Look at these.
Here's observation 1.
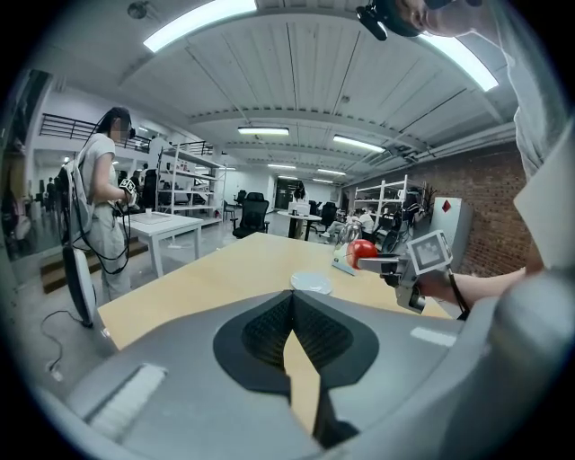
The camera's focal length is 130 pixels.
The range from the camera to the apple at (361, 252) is 0.3 metres.
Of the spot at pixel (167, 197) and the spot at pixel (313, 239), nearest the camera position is the spot at pixel (167, 197).
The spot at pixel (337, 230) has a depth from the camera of 3.5 metres.
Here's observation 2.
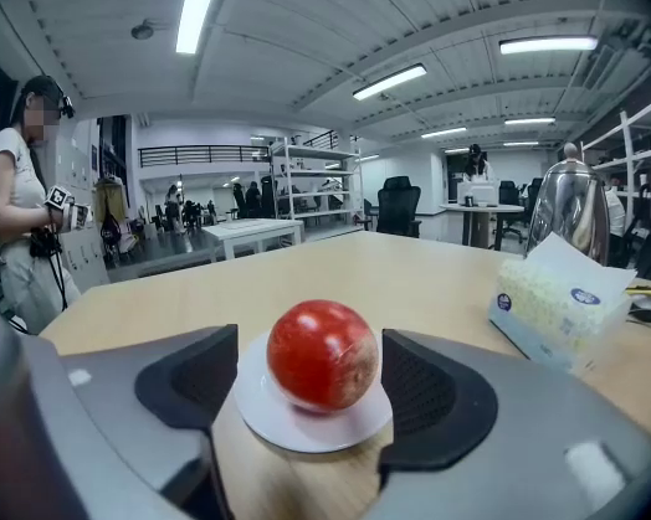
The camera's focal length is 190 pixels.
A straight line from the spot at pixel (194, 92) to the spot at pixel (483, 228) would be 4.3 metres long.
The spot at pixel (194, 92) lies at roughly 1.7 metres from the camera.
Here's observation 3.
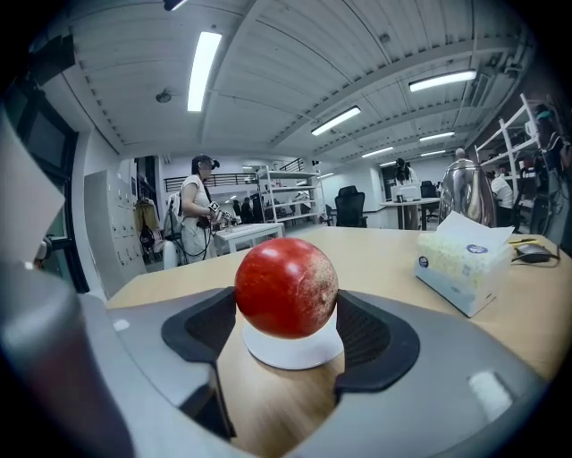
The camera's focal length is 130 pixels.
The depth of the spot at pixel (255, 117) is 2.3 metres.
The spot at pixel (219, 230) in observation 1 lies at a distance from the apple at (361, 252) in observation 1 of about 3.9 metres.
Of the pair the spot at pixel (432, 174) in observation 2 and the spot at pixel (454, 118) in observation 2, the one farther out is the spot at pixel (432, 174) in observation 2.
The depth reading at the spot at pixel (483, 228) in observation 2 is 1.9 metres.
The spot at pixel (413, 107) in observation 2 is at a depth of 3.0 metres.
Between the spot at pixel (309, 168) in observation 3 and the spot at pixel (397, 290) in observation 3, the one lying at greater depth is the spot at pixel (309, 168) in observation 3.
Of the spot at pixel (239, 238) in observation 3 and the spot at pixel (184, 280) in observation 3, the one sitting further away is the spot at pixel (239, 238) in observation 3.
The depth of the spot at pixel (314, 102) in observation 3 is 2.1 metres.
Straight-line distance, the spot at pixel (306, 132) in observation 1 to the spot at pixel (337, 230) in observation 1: 2.7 metres.
